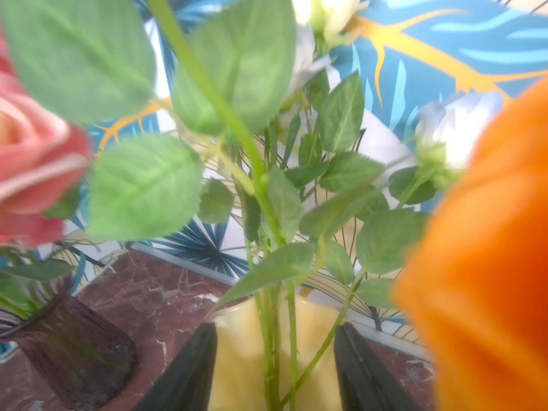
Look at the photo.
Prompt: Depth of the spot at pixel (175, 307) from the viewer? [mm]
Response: 484 mm

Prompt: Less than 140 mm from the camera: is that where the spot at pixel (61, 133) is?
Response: yes

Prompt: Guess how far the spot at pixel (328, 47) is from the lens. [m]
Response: 0.209 m

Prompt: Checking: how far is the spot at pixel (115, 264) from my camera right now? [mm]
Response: 583 mm

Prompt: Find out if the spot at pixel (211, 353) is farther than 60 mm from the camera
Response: yes

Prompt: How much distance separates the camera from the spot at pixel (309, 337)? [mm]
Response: 239 mm

